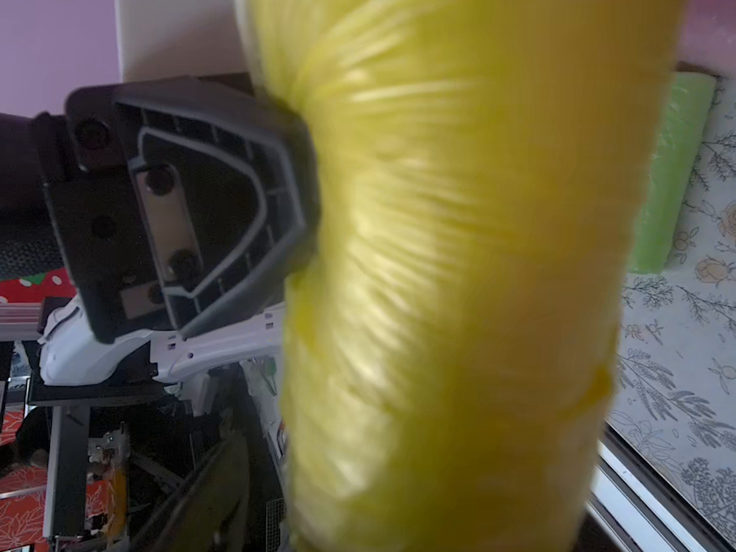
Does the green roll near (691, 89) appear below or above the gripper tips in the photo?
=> Above.
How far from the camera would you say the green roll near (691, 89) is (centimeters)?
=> Roughly 29.2 centimeters.
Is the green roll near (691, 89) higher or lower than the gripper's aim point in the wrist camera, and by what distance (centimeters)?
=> 4.0 centimeters up.
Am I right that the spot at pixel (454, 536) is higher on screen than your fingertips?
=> No.
